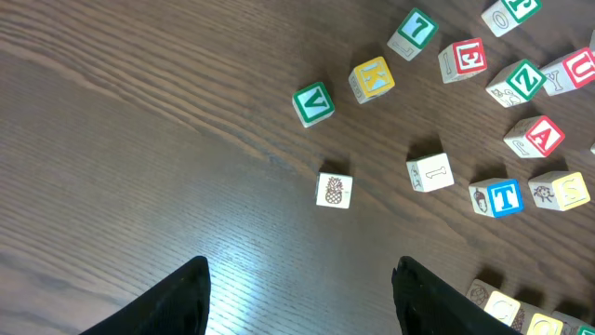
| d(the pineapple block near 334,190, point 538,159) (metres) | 0.222 |
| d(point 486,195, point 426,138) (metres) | 0.078 |
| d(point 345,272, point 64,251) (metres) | 0.283 |
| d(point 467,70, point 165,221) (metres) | 0.326 |
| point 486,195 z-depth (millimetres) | 281 |
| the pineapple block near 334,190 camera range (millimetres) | 276 |
